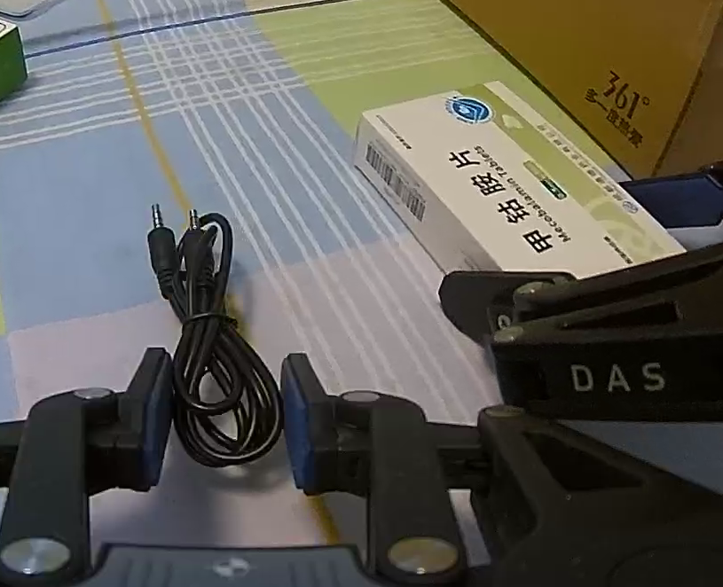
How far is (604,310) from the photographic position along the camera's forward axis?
137 millimetres

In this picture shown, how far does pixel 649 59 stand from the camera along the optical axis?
0.240 metres

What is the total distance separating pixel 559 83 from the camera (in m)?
0.297

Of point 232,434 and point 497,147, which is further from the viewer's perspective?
point 497,147

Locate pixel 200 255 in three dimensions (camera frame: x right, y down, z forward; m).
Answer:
(-0.044, -0.010, 0.177)

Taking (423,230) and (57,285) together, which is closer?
(57,285)

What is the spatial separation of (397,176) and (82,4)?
0.212 m

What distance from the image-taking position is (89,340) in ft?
0.611

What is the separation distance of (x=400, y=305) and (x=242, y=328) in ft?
0.167

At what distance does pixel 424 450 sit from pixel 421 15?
30.9 cm

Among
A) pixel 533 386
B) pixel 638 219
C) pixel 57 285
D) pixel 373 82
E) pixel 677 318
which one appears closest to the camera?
pixel 677 318

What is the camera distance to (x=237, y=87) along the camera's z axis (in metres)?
0.279

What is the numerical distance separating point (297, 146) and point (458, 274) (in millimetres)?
97

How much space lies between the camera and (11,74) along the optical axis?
0.251 m

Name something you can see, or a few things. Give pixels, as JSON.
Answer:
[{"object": "coiled audio cable", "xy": [213, 334]}]

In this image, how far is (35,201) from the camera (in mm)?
219

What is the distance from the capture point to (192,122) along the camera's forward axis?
259 millimetres

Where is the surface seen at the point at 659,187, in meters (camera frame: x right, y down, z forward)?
(0.107, -0.034, 0.218)
